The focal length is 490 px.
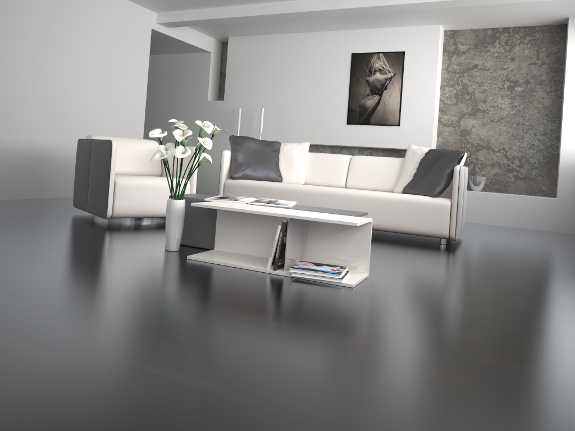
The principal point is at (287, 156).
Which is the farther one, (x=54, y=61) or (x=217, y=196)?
(x=54, y=61)

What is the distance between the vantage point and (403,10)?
18.1 ft

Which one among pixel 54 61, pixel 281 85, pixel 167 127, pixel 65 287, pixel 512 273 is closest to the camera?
pixel 65 287

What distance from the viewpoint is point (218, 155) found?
25.7 feet

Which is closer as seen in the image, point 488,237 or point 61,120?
point 488,237

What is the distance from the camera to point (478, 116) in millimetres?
6402

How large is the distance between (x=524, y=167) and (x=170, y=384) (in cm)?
588

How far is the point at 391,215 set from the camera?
415 cm

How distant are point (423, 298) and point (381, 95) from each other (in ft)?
15.4

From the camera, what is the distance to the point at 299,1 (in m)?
5.82

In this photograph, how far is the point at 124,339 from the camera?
1529 mm

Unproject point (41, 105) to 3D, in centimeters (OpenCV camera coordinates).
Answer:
(-263, -54, 529)

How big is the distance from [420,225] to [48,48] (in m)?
4.25

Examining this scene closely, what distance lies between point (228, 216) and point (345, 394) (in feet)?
6.01

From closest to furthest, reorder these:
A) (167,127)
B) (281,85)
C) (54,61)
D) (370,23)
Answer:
(54,61) < (370,23) < (281,85) < (167,127)

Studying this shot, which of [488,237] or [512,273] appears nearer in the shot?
[512,273]

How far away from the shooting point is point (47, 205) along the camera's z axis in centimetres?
477

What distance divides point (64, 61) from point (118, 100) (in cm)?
90

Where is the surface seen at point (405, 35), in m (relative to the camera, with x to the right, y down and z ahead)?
(1.57, -1.61, 6.59)

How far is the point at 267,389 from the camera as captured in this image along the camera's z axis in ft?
4.15

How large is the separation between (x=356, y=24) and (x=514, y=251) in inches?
150

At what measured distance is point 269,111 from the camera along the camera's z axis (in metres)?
7.45

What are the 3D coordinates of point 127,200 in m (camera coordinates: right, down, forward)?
(-1.24, 0.35, 3.85)
